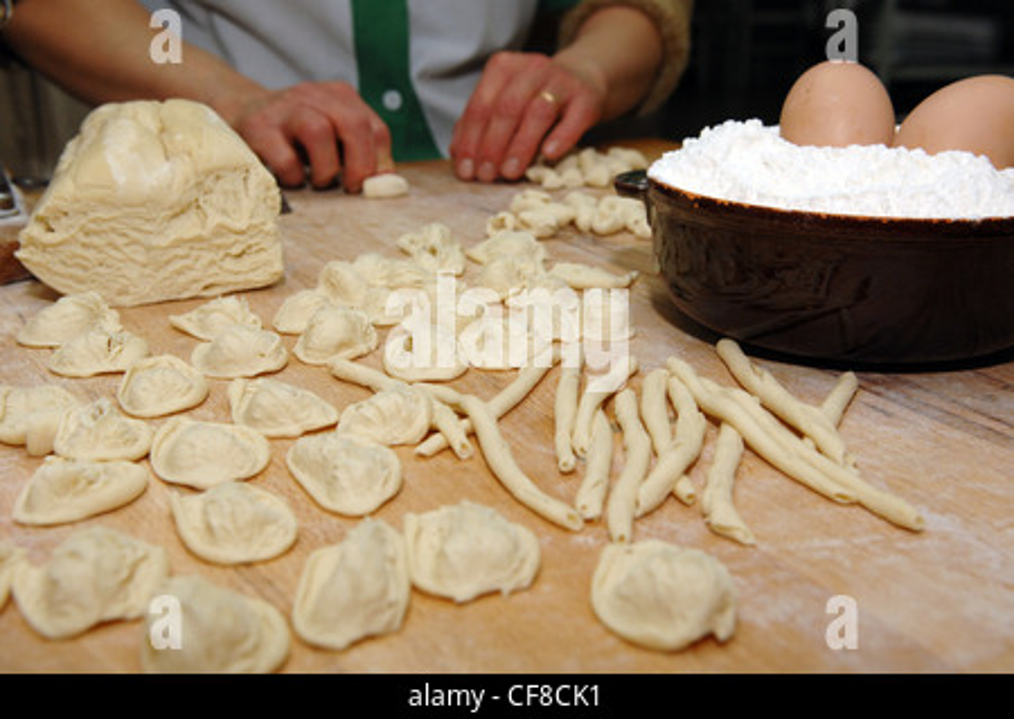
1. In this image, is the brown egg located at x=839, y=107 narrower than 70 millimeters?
Yes.
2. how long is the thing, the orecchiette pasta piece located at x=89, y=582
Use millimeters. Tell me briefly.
The maximum extent of the orecchiette pasta piece located at x=89, y=582 is roughly 46 millimeters.
